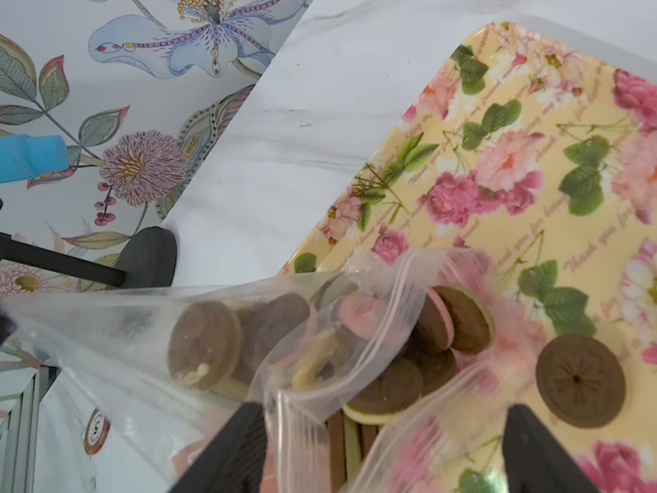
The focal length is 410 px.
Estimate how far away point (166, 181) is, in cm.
49.5
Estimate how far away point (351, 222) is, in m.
0.265
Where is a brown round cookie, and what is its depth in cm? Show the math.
Location: (579, 371)
Opposite edges: (551, 410), (610, 351)
Size in the image = √((610 - 551)² + (410 - 351)²) = 83 px
True size ≈ 3.0 cm
Distance = focal length × true size / size in the image = 410 × 3.0 / 83 = 14.8 cm
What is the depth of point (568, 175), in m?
0.190
